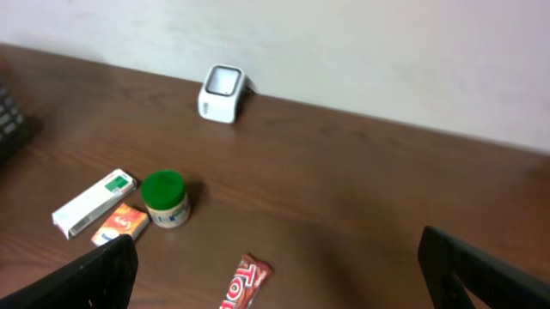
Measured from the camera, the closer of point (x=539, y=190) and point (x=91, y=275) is point (x=91, y=275).
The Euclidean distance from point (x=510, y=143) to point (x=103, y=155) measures 95.0 cm.
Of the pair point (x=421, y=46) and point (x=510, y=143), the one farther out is point (x=510, y=143).
